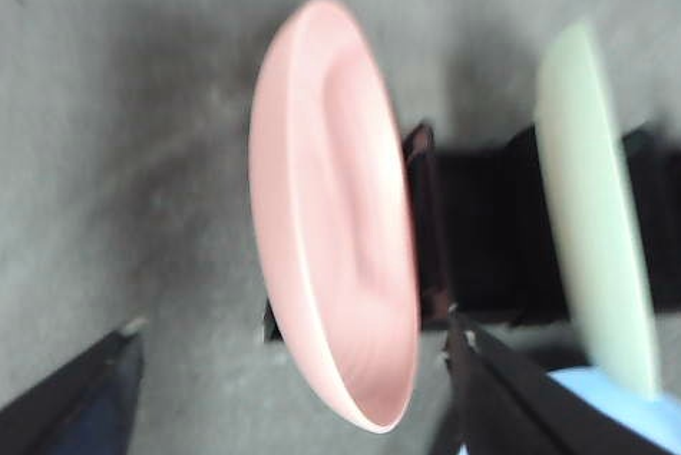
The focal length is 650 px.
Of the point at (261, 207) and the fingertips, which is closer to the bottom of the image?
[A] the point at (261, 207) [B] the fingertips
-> [B] the fingertips
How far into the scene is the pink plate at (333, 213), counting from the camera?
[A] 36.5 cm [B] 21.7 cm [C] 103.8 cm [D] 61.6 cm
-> [A] 36.5 cm
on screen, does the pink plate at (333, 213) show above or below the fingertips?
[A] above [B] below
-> [A] above
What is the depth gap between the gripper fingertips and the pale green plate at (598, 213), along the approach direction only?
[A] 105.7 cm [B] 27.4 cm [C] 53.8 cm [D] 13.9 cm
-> [D] 13.9 cm
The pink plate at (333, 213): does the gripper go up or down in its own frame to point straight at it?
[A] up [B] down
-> [B] down
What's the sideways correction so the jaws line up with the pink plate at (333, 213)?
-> right: 1.9 cm
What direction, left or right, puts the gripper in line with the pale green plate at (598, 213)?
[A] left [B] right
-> [B] right
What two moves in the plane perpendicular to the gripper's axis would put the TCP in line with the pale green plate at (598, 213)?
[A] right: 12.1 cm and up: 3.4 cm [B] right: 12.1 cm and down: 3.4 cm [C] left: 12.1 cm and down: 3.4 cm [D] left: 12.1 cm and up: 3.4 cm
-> [B] right: 12.1 cm and down: 3.4 cm
